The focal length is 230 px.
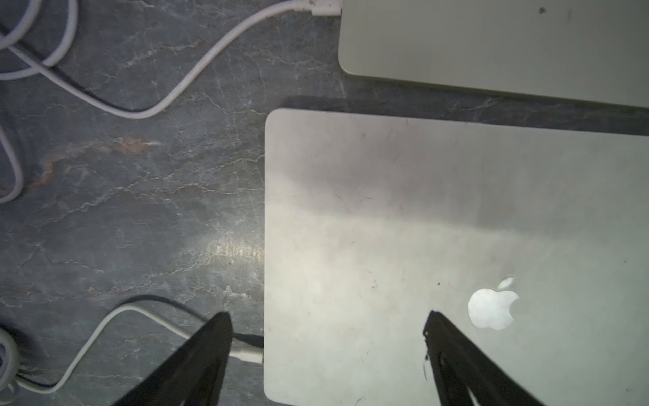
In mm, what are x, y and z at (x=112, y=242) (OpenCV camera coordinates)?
(-166, 33, 177)

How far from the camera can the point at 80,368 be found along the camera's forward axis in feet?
0.692

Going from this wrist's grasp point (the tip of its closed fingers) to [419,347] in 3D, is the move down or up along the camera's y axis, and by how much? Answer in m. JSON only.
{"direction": "down", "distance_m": 0.045}

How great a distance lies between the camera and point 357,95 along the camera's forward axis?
139 mm

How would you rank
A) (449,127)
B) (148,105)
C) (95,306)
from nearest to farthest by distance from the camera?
(449,127)
(148,105)
(95,306)

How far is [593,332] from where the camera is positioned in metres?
0.141

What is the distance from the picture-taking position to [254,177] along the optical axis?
0.511 feet

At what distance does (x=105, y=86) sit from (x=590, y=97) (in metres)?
0.292

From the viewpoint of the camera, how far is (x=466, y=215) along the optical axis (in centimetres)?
13.4

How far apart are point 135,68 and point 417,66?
178 millimetres

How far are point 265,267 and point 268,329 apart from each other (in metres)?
0.048

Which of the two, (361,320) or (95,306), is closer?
(361,320)

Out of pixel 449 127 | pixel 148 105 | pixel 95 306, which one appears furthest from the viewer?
pixel 95 306

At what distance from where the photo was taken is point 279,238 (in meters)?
0.151

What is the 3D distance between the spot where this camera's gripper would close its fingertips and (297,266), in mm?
63

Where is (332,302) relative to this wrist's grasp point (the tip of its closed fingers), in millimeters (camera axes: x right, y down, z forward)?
(5, 17, 62)

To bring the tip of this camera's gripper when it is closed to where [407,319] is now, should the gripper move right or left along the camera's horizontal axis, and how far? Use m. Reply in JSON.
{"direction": "right", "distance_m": 0.055}

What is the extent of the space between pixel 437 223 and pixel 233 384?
21.2 cm

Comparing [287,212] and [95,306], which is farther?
[95,306]

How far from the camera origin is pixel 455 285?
144mm

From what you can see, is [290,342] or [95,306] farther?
[95,306]

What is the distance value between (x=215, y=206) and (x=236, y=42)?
100 millimetres

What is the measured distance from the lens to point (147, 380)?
0.200 feet

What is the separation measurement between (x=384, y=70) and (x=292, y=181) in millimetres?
81

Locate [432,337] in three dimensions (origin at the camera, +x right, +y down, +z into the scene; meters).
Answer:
(0.043, 0.052, 0.091)

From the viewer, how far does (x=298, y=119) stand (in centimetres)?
13.4

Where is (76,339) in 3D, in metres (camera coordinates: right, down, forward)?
(-0.223, 0.118, 0.204)
